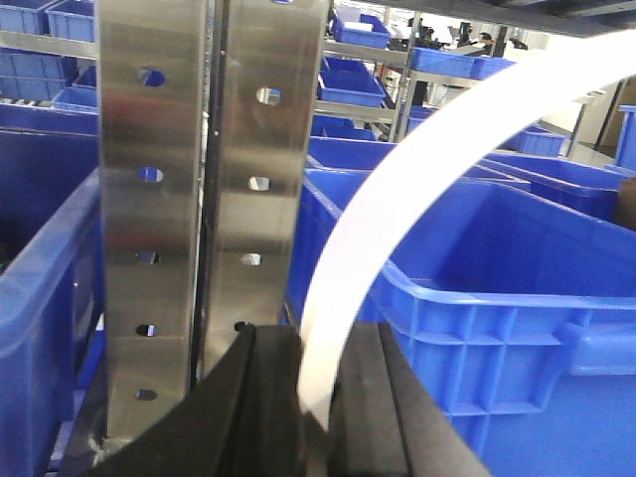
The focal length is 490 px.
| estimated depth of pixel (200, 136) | 25.0 cm |
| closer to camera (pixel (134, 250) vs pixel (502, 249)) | pixel (134, 250) |
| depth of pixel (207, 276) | 29.3 cm |
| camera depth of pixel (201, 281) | 30.3 cm |
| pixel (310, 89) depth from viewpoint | 25.8 cm |
